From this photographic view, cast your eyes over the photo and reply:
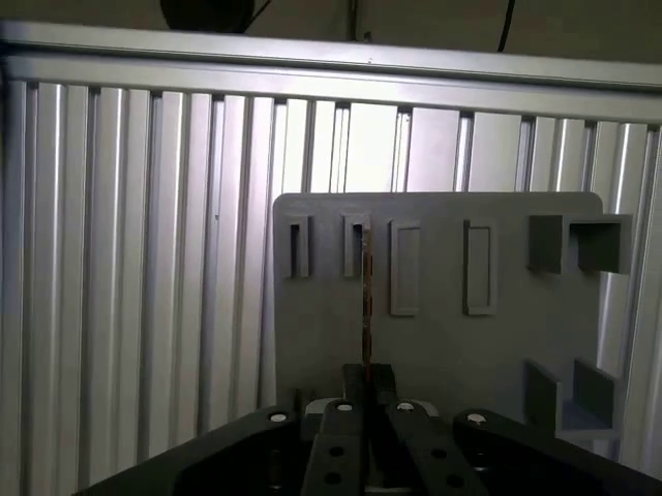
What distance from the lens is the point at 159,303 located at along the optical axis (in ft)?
0.87

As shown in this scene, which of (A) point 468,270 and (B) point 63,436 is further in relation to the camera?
(B) point 63,436

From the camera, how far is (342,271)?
25.5 centimetres

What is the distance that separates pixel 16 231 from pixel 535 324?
340mm

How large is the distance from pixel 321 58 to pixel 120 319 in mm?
212

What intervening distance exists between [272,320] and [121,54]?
0.20 meters

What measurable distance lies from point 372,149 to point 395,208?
4.1 centimetres

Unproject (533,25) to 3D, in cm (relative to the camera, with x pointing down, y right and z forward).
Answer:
(-15.2, 13.5, 27.0)

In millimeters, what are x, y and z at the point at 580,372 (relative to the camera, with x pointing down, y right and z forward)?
(76, 157, 255)

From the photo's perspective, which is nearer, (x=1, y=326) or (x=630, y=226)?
(x=630, y=226)

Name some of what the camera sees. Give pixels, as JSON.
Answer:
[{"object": "ram", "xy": [364, 300]}]

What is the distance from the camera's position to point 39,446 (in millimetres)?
274

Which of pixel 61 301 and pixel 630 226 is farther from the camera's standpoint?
pixel 61 301

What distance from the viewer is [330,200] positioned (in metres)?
0.25

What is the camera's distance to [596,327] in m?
0.26

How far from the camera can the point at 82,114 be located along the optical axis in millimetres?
257

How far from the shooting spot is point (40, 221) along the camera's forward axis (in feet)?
0.86

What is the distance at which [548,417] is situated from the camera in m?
0.23
